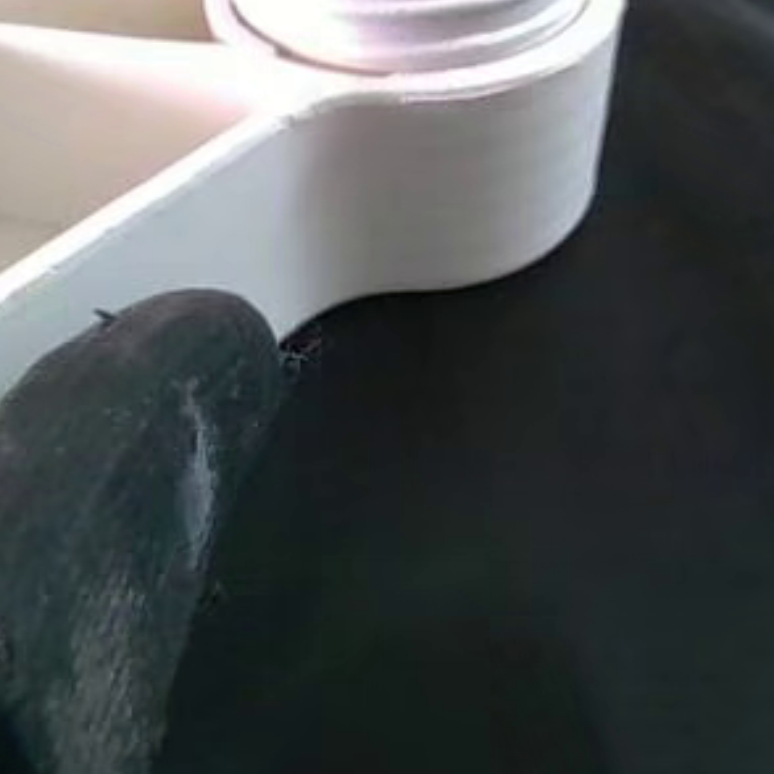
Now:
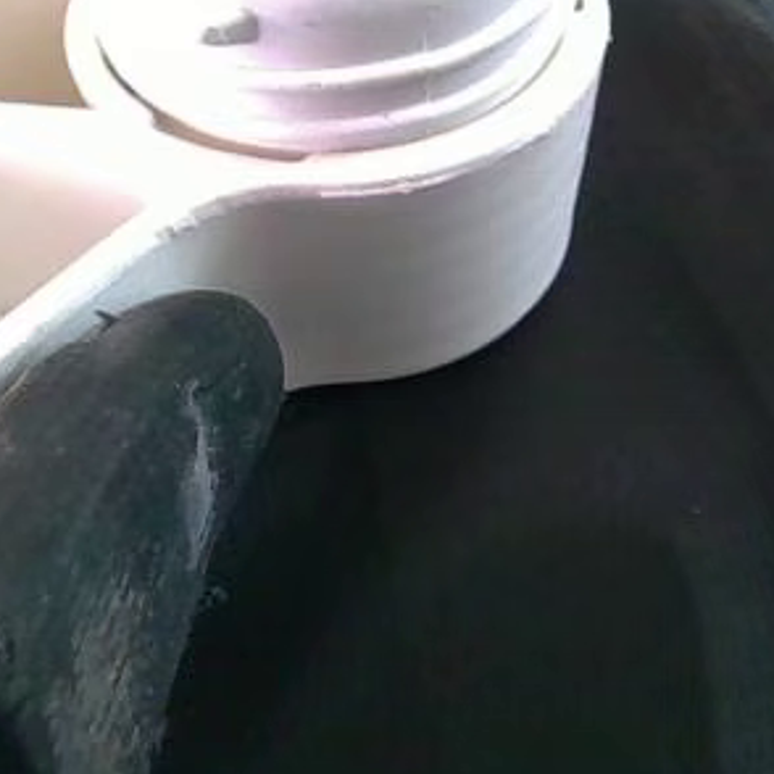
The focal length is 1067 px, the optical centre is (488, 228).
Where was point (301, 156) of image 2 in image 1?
[386, 73]
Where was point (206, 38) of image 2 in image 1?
out of view
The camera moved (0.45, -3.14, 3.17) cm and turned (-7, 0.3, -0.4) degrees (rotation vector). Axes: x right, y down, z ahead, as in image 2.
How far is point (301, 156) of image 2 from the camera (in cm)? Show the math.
Same point in image 1: (386, 73)
Lens distortion: small
Corrected for the turn = (386, 73) rotated by (7, -0.3, 0.4) degrees = (379, -64)
Disparity in y = -64 - 156 = -220 px
Pixels from centre = -64 - 228 = -292 px
Depth = (focal length * move down - pixels from centre * move ahead) / disparity = (1067 * (-3.14) - (-292) * 3.17) / (-220) = (-3350.38 - (-925.64)) / (-220) = -2424.74 / (-220) = 11.0 cm
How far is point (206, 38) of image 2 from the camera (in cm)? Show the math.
Same point in image 1: out of view, so can't triangulate
Estimated depth ≈ 9.6 cm
